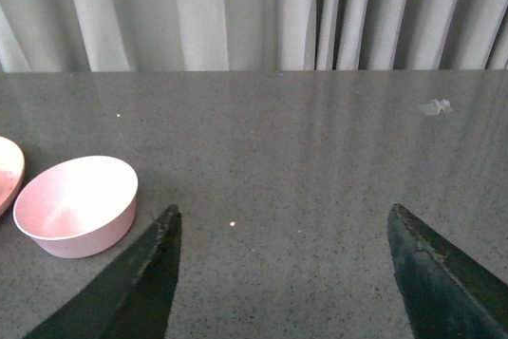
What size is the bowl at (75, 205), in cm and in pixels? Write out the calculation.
True span ≈ 12.0 cm
Opposite edges: (13, 207), (136, 207)
Apparent span = 136 − 13 = 123 px
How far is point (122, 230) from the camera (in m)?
0.382
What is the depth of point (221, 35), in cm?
69.3
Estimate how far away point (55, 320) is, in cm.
6.1
